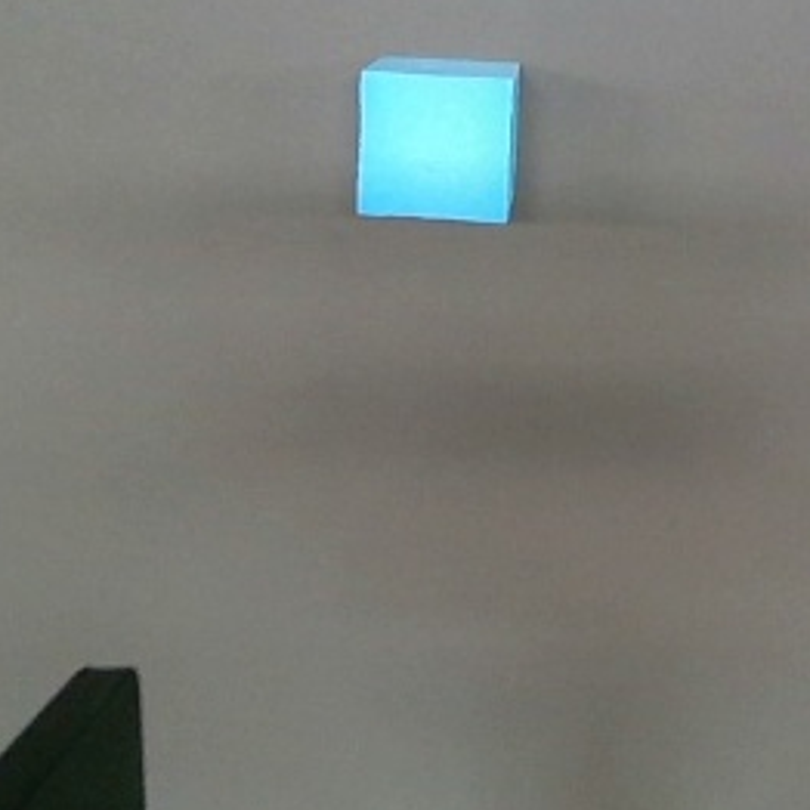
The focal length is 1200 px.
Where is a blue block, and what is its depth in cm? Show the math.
Position in the image: (437, 122)
Endpoints: (436, 217), (440, 59)
Span in the image = sqrt((440 - 436)^2 + (217 - 59)^2) = 158 px
Physical span ≈ 6.6 cm
Distance from the camera = focal length * physical span / span in the image = 1200 * 6.6 / 158 = 50.1 cm
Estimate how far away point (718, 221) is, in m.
0.55
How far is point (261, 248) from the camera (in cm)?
55.4
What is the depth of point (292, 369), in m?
0.57
